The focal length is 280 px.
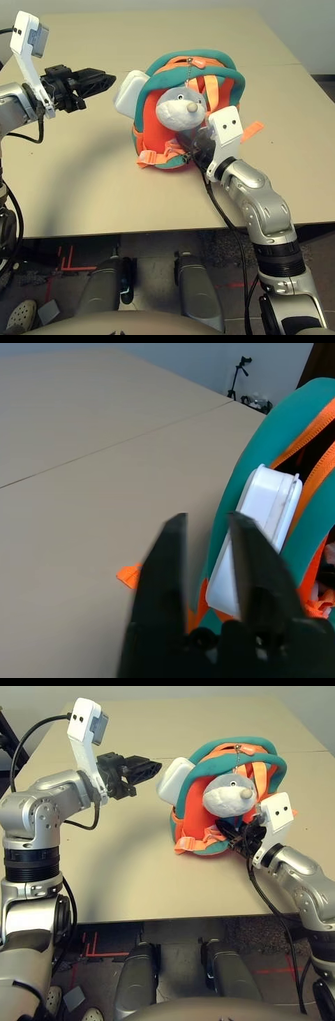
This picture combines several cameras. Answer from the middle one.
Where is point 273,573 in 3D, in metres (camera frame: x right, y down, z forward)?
(0.032, 0.019, 0.080)

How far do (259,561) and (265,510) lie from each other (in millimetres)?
71

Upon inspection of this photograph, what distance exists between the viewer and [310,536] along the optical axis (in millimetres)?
153

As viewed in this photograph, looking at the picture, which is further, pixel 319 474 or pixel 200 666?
pixel 319 474

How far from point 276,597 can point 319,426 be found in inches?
5.66

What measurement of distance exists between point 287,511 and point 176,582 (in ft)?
0.314

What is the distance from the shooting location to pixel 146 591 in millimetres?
76

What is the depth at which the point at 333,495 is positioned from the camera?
145 mm

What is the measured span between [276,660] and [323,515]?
116mm

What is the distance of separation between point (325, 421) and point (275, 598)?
0.485 feet

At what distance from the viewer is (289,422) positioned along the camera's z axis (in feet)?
0.573

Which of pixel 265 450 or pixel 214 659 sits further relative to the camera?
pixel 265 450

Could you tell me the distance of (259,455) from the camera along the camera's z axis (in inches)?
6.98

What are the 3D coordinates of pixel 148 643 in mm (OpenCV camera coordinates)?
(-4, 30, 61)

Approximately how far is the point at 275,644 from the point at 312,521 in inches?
4.39

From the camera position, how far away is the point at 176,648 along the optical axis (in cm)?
6.0

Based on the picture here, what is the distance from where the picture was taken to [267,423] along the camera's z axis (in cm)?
18.3

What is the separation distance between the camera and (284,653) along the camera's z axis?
0.186 ft

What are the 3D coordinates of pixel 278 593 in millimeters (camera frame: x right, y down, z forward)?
(31, 23, 73)

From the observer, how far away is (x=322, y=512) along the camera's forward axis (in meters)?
0.148
